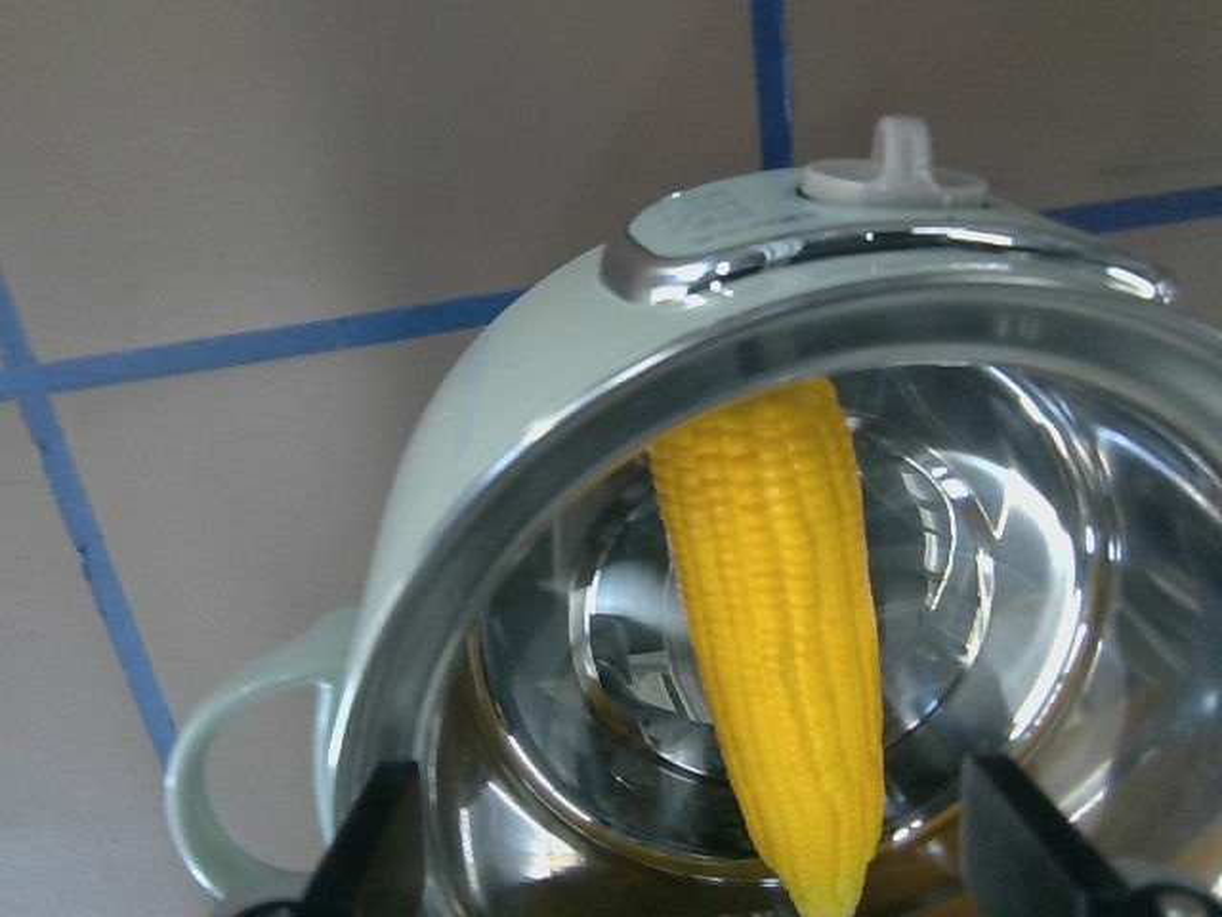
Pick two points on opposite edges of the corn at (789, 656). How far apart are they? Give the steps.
Real size ≈ 4.6 cm
Opposite edges: (701, 678), (875, 636)
Size in pixels = √((875 - 701)² + (678 - 636)²) = 179 px
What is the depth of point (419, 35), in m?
0.245
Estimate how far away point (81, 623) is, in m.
0.298
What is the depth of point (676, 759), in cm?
27.5
